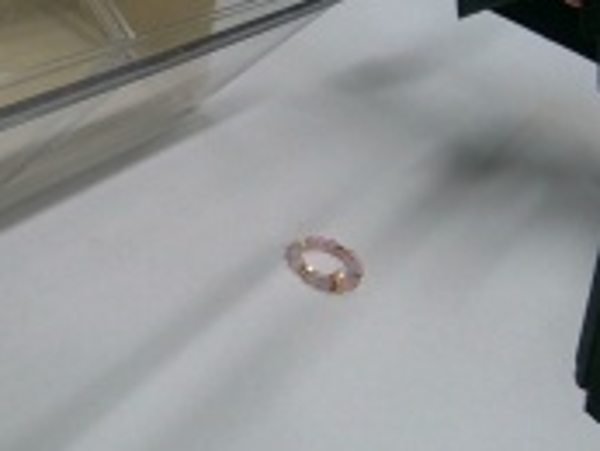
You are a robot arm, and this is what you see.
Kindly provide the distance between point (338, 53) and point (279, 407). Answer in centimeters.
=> Around 26.6 cm
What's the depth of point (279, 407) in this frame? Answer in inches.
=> Around 8.7 in
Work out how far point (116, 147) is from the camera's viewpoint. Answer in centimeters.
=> Around 27.6 cm
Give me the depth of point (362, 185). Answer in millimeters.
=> Around 336 mm
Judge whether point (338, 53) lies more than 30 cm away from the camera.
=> Yes
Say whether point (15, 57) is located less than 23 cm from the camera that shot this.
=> No
